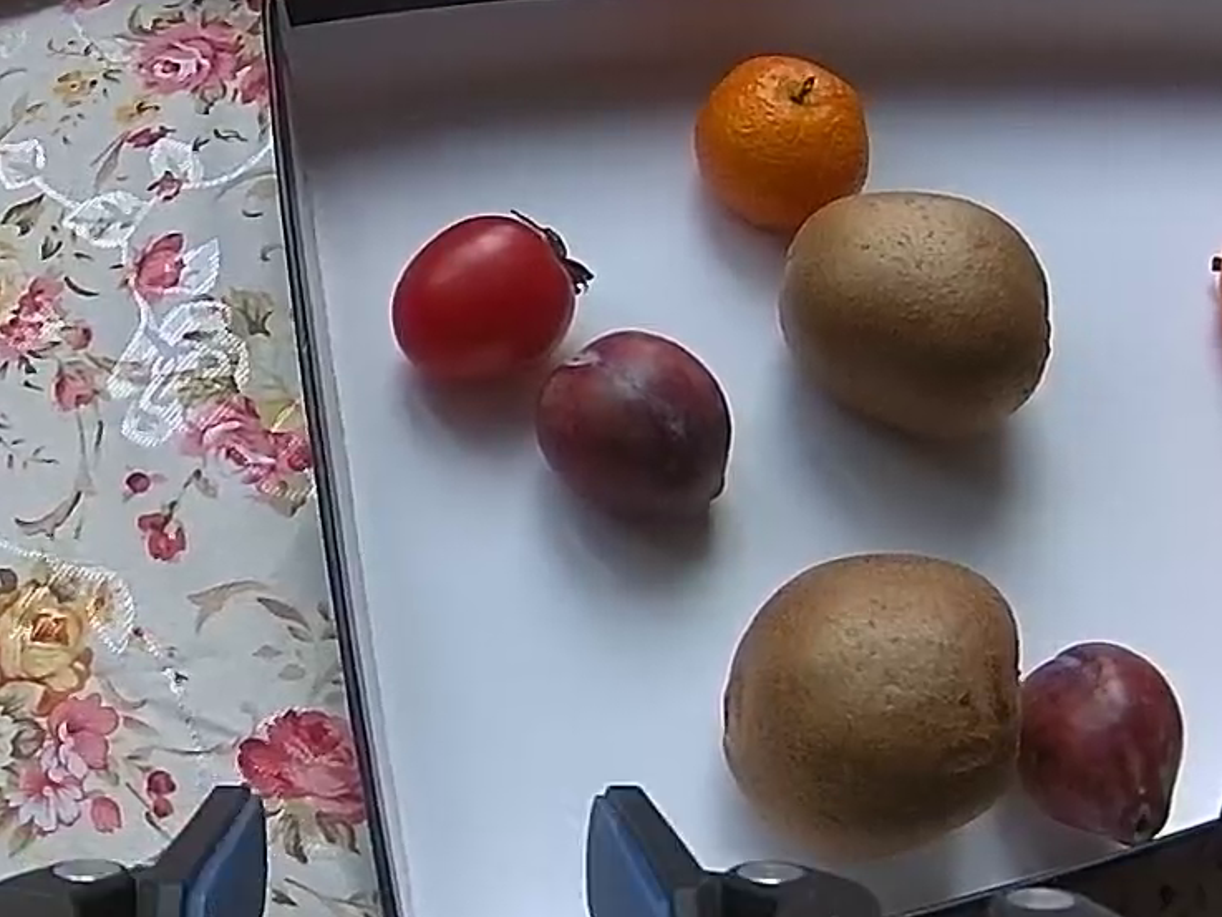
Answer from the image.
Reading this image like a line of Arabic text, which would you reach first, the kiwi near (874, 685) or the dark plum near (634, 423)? the kiwi
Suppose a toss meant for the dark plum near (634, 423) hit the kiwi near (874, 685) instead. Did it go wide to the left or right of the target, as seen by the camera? right
